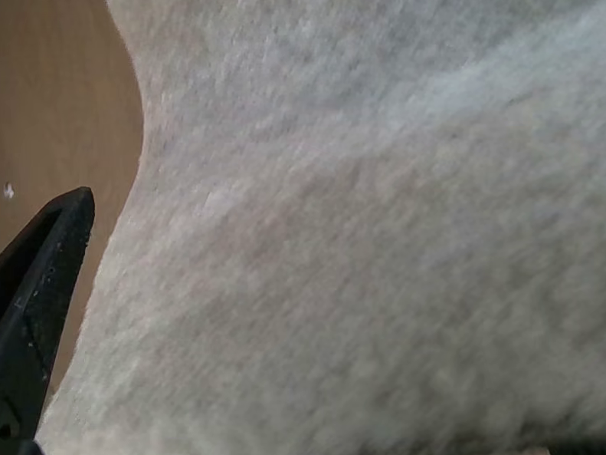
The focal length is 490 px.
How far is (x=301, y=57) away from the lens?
192 mm

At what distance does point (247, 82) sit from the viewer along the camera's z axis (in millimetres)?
209

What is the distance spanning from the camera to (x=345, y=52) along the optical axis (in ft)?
0.589

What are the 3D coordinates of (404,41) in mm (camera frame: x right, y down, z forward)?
(34, -62, 167)

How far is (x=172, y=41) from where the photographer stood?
0.766ft

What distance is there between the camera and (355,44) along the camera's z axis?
0.582ft

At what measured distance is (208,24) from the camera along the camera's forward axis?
0.717 ft

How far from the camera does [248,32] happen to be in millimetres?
206

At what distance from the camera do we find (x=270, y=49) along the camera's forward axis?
0.200 metres

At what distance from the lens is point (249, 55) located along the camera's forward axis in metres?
0.207
